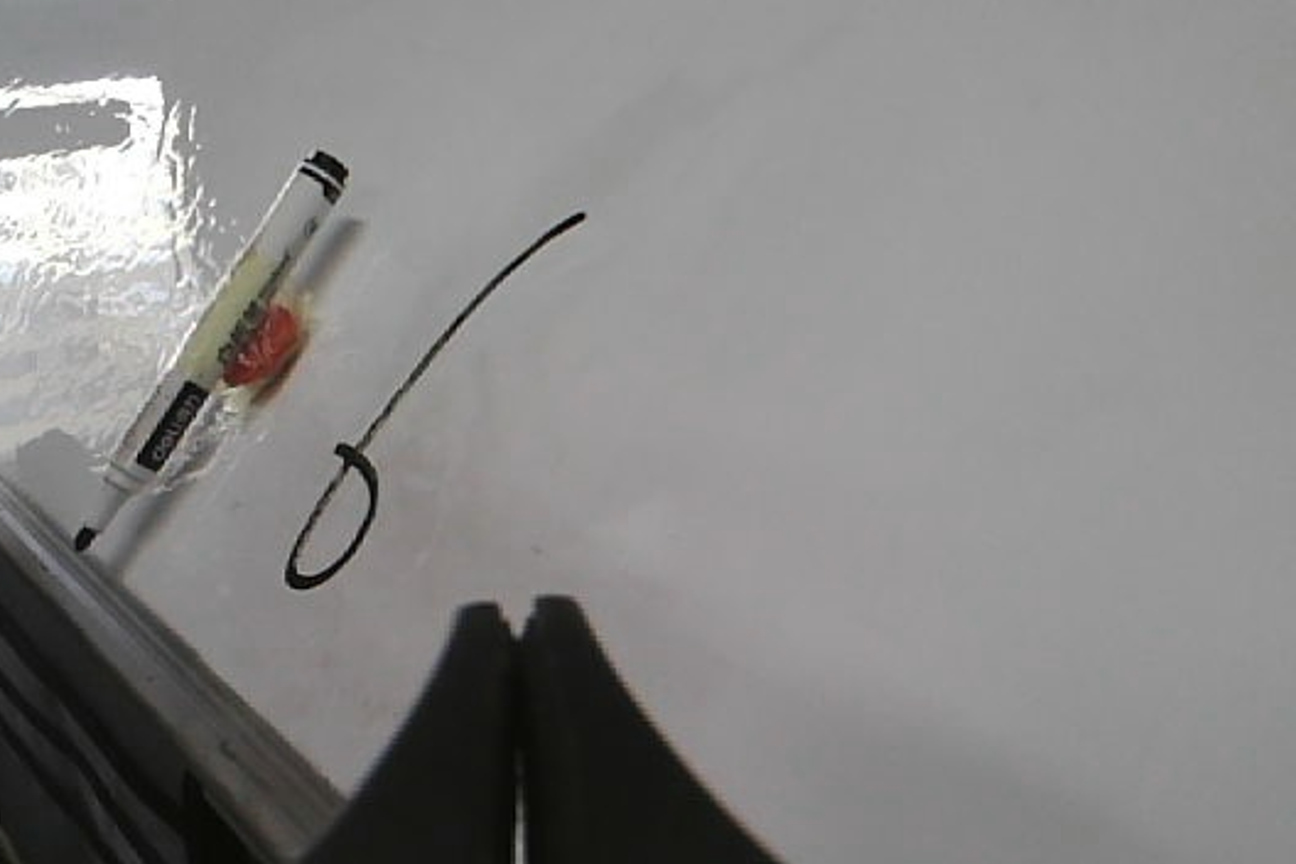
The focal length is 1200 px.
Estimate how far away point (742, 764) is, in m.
0.226
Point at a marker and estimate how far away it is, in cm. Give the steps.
Position in the image: (310, 190)
Opposite edges: (83, 550), (333, 159)
Size in the image = sqrt((333 - 83)^2 + (550 - 159)^2) = 464 px
Actual size ≈ 14.2 cm
Distance = focal length * actual size / size in the image = 1200 * 14.2 / 464 = 36.7 cm
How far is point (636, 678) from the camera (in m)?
0.246
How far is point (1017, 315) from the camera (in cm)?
24.1
